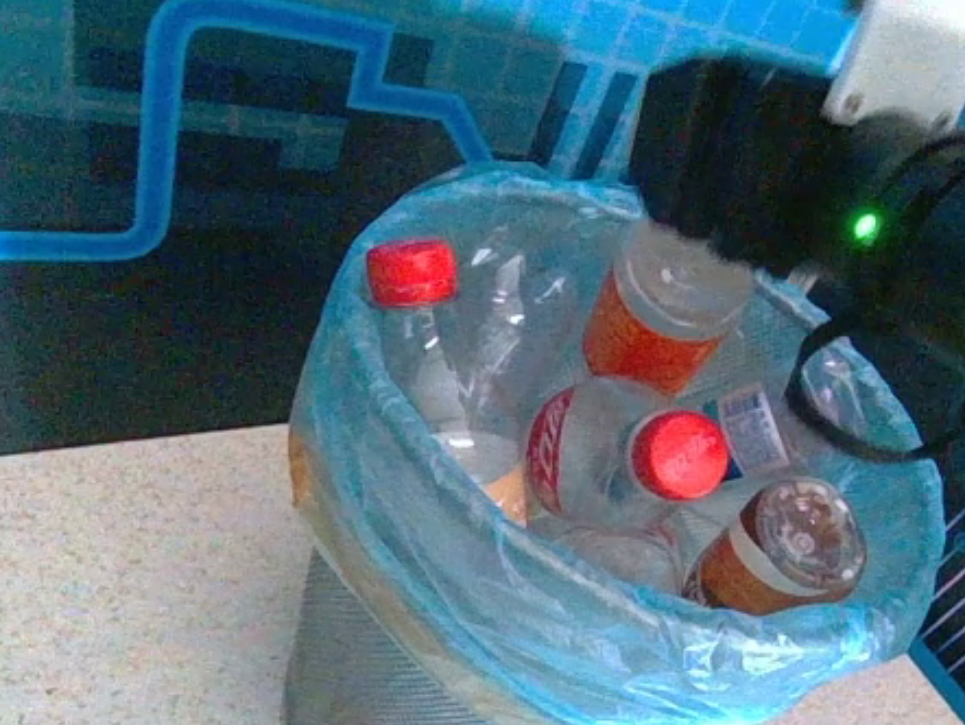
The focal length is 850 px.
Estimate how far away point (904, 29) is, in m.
0.250
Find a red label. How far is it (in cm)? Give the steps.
Location: (542, 448)
Edge pixels: (541, 502), (552, 397)
Apparent size = √((552 - 541)² + (502 - 397)²) = 106 px
Real size ≈ 4.4 cm
Distance = focal length · real size / apparent size = 850 · 4.4 / 106 = 35.3 cm
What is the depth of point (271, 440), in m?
0.607
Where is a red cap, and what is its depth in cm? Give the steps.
Location: (411, 274)
Edge pixels: (367, 279), (454, 268)
Apparent size = √((454 - 367)² + (279 - 268)²) = 88 px
Real size ≈ 3.0 cm
Distance = focal length · real size / apparent size = 850 · 3.0 / 88 = 29.0 cm
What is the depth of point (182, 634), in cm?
48.3
